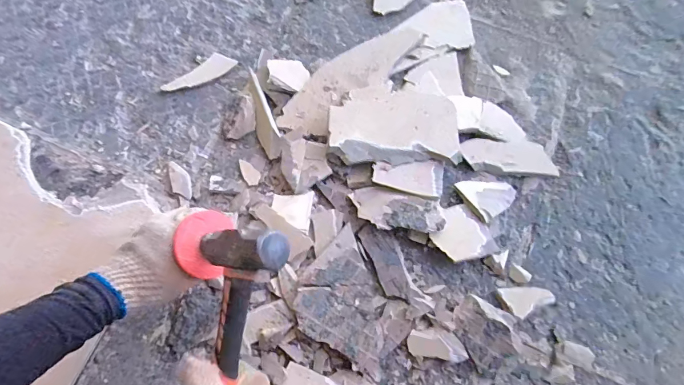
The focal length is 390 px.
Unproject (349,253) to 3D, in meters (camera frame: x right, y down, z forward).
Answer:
(0.010, 0.085, 0.541)

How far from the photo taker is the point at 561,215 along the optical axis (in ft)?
1.886

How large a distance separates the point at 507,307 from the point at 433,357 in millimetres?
123

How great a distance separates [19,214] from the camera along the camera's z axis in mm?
554

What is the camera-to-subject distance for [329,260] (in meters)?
0.535

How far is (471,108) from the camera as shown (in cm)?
60.8

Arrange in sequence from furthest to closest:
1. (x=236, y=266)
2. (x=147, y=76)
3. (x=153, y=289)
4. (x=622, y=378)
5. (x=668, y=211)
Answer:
(x=147, y=76), (x=668, y=211), (x=622, y=378), (x=153, y=289), (x=236, y=266)

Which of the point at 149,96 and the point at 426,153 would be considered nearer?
the point at 426,153

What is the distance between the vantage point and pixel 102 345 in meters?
0.514

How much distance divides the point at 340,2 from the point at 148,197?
0.457 m

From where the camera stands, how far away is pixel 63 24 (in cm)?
67.1

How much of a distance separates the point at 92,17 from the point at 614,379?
97.5cm

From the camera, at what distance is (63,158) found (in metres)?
0.596

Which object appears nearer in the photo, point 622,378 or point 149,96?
point 622,378

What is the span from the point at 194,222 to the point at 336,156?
0.753ft

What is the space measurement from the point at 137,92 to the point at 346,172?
368 mm

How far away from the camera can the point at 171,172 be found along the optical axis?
1.935ft

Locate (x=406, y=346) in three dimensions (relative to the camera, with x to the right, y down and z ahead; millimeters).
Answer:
(86, 204, 518)

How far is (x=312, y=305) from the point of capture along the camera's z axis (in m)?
0.513

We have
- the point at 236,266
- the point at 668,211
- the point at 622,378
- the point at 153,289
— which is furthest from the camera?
the point at 668,211

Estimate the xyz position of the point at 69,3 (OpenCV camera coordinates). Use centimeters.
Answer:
(-47.7, -33.2, 68.5)

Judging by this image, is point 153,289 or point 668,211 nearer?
point 153,289

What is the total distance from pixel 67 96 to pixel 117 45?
0.117m
